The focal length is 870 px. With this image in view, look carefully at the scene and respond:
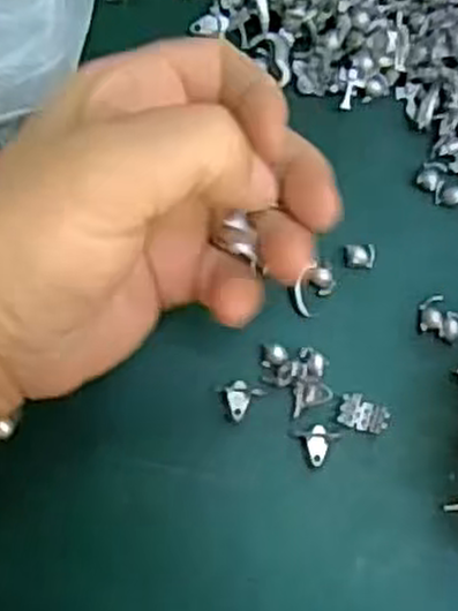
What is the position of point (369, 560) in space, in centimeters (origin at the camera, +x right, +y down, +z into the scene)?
(4.9, 8.9, 29.3)

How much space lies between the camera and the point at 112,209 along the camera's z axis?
19.6cm

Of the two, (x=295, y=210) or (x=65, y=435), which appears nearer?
(x=295, y=210)

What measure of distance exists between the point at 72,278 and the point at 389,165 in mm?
156

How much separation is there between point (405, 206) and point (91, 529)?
0.524 feet

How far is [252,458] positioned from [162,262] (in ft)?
0.266

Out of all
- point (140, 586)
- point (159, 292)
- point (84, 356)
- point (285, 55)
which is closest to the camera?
point (84, 356)

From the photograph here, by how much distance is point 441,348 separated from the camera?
30.9 cm

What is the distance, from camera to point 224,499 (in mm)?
295

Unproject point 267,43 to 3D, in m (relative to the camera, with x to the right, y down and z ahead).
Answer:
(0.014, -0.094, 0.319)

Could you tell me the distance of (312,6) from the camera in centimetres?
30.9

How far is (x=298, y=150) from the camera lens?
25.2 centimetres

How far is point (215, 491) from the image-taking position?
0.295 m

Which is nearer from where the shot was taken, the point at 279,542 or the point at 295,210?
the point at 295,210

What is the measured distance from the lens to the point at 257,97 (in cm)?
24.3

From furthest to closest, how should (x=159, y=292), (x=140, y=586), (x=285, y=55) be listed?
(x=285, y=55), (x=140, y=586), (x=159, y=292)

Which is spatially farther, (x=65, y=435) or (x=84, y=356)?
(x=65, y=435)

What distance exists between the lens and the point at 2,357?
21.9 centimetres

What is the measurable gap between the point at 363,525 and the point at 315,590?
0.092 feet

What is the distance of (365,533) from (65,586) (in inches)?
4.10

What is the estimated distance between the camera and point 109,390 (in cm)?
29.6

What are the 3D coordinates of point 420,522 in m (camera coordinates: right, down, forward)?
(0.067, 0.076, 0.296)

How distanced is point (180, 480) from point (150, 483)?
1.0 centimetres
